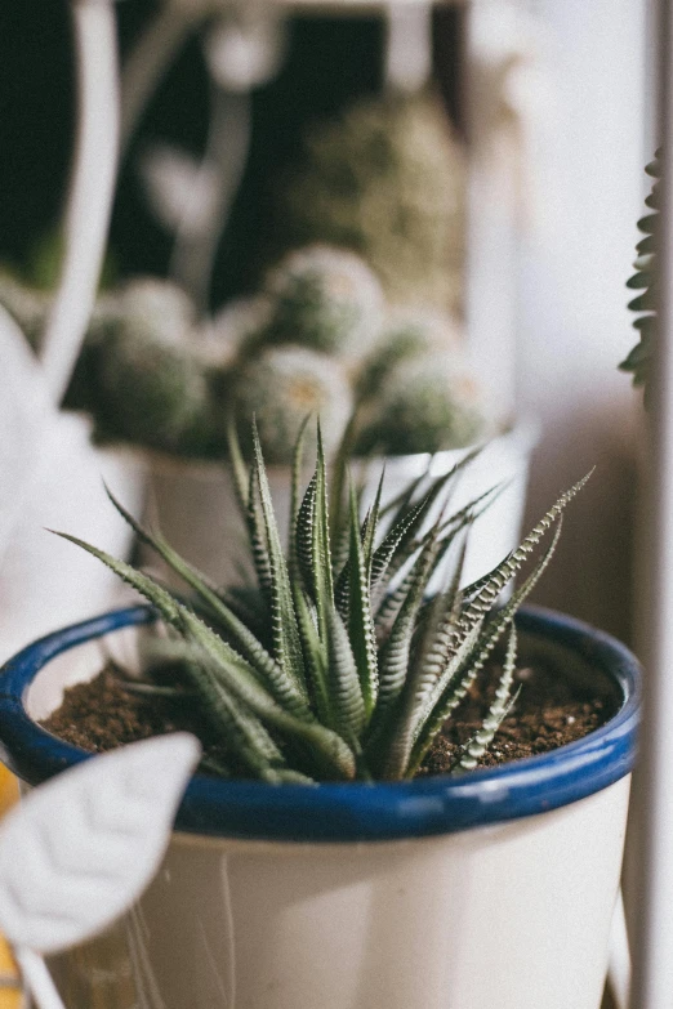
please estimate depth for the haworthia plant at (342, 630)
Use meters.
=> 0.193 metres.
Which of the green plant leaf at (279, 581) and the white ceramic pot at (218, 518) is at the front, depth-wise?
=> The green plant leaf.
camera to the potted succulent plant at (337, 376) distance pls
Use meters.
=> 0.365 metres.
